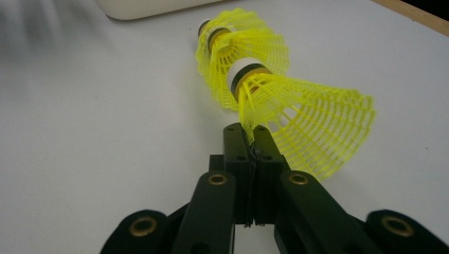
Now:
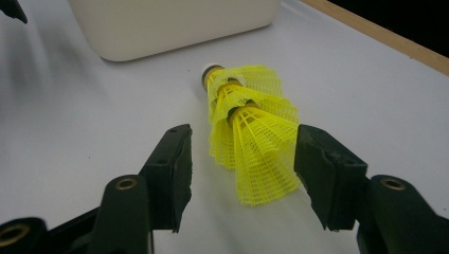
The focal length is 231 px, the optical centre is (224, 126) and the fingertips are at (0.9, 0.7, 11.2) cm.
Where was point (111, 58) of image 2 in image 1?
[118, 17]
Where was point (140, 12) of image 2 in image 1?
out of view
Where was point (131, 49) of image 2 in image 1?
[136, 7]
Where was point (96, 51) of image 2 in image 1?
[104, 9]
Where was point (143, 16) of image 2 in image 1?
out of view
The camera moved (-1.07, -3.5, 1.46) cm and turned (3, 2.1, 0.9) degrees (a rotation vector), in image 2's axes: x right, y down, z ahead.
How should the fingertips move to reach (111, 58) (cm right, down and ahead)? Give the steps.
Same point in image 1: (118, 17)
Lens distortion: small
Without the rotation = (118, 17) rotated by (-3, -2.1, -0.9) degrees = (109, 31)
Parallax in y = 31 - 58 = -27 px
Pixels from centre = 31 - 126 = -95 px
Depth = (focal length * move down - pixels from centre * move ahead) / parallax = (231 * (-3.5) - (-95) * 1.46) / (-27) = (-808.5 - (-138.7)) / (-27) = -669.8 / (-27) = 24.8 cm
Right of the camera = (x - centre x) * depth / focal length = (111 - 224) * 24.8 / 231 = -12.1 cm
Down from the camera = (y - centre y) * depth / focal length = (58 - 126) * 24.8 / 231 = -7.3 cm
Offset = (right, down, depth) - fingertips = (-12.1, -7.3, 24.8) - (0.9, 0.7, 11.2) = (-13.0, -8.0, 13.6) cm
Between the fingers? no
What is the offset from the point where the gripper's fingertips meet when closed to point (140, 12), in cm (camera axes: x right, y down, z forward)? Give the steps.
Same point in image 1: out of view, so can't triangulate
Depth by eye ≈ 21.3 cm
Right of the camera ≈ -7.8 cm
Down from the camera ≈ -10.7 cm
Offset = (right, down, depth) - fingertips = (-7.8, -10.7, 21.3) - (0.9, 0.7, 11.2) = (-8.7, -11.4, 10.1) cm
Between the fingers? no
